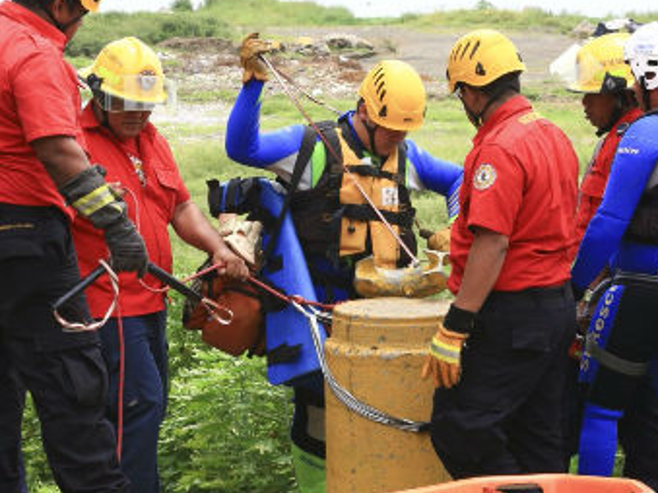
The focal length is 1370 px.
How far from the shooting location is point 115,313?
5820mm

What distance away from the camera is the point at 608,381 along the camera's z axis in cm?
598

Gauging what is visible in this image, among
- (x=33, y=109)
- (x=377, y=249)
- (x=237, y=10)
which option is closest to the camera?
(x=33, y=109)

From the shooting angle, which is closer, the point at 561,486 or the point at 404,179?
the point at 561,486

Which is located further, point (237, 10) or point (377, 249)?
point (237, 10)

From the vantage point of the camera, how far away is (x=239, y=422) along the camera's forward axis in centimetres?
805

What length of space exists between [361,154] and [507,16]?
194cm

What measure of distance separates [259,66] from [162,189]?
722 mm

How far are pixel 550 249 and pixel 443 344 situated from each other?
590mm

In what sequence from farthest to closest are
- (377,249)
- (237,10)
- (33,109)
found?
(237,10), (377,249), (33,109)

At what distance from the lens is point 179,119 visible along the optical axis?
8.19 metres

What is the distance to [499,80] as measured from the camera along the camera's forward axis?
18.4 feet

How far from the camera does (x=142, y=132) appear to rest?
20.2 ft

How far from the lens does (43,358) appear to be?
5.31 meters

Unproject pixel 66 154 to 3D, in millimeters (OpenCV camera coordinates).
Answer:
(-961, -338, 5022)

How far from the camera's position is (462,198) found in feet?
18.4

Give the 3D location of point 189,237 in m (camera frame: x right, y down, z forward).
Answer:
(-0.65, -0.04, 6.38)

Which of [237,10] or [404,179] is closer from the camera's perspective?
[404,179]

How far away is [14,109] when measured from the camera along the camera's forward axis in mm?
5192

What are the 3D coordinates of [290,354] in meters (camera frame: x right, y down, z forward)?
(-0.18, 0.51, 6.46)

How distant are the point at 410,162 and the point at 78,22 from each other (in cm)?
191

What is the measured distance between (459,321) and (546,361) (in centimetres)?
47

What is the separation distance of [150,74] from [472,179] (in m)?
1.50
